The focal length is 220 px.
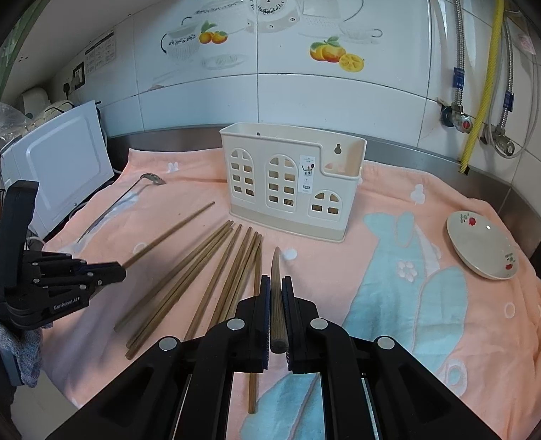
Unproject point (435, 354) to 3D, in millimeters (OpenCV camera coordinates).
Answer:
(186, 149, 156)

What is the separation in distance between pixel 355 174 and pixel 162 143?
1.476 ft

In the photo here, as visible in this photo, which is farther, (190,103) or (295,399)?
(190,103)

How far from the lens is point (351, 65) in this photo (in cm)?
29.8

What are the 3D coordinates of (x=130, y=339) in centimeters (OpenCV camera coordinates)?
(-16.1, 13.3, 18.3)

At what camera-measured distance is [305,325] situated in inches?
2.89

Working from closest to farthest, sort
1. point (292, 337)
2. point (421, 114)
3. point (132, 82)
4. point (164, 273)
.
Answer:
point (292, 337)
point (164, 273)
point (421, 114)
point (132, 82)

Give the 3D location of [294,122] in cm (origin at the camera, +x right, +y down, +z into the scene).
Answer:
(4.6, -19.2, 39.7)

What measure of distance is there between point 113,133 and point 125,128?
0.071 meters

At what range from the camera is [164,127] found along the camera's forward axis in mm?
468

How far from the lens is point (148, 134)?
1.528 ft

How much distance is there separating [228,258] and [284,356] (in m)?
0.149

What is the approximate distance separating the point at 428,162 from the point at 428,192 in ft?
0.207

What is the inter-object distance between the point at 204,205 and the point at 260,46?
32.4 centimetres

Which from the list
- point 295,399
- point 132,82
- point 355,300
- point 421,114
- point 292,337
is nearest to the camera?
point 292,337

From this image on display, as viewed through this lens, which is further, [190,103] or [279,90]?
[190,103]

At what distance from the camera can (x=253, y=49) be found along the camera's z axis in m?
0.320

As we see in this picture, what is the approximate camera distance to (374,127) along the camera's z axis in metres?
0.357

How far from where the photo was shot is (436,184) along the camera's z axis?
1.117ft

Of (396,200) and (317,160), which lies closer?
(317,160)

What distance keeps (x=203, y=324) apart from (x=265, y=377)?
8.8cm

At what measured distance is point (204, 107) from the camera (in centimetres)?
41.8

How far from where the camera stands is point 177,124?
458mm
